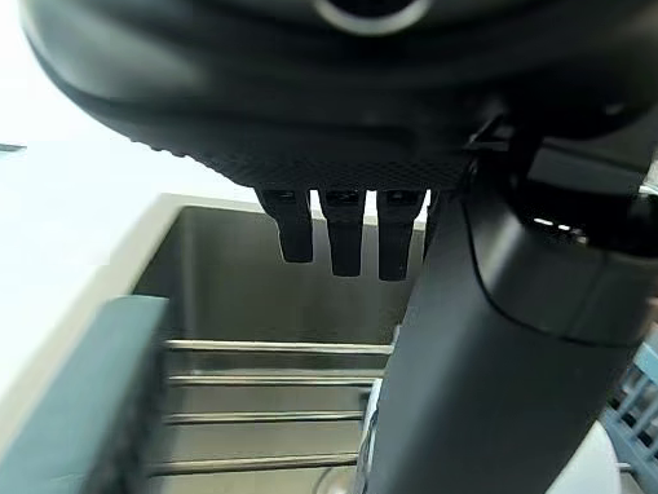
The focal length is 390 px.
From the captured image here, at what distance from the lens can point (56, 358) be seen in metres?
0.214

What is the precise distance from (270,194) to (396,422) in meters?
0.071

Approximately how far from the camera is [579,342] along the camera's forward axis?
0.208 ft

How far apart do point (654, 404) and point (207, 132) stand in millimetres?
348

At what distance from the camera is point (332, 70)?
0.051 metres

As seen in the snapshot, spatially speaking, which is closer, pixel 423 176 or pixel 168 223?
pixel 423 176

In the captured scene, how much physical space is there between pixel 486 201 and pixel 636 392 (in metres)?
0.314

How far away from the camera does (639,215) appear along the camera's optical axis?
6.4 cm

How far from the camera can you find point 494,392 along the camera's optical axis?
74 millimetres

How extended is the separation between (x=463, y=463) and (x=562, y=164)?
6.8 centimetres

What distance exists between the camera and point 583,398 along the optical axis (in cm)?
6.9

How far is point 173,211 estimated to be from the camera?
0.367 metres

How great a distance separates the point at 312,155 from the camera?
2.78 inches

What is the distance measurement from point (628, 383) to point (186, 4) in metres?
0.366

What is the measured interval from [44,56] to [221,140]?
0.076 feet

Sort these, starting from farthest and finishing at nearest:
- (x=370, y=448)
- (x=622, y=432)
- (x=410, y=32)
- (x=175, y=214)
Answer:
(x=175, y=214), (x=622, y=432), (x=370, y=448), (x=410, y=32)

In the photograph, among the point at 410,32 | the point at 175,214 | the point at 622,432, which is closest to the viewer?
the point at 410,32

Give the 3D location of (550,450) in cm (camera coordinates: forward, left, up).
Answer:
(7.7, -4.7, -4.3)

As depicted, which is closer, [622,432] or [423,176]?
[423,176]

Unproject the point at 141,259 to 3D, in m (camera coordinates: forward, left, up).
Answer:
(0.293, 0.130, -0.009)

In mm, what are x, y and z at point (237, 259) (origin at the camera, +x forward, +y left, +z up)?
(402, 89, -13)

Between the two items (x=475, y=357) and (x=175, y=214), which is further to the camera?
(x=175, y=214)

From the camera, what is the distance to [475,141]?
0.064 meters
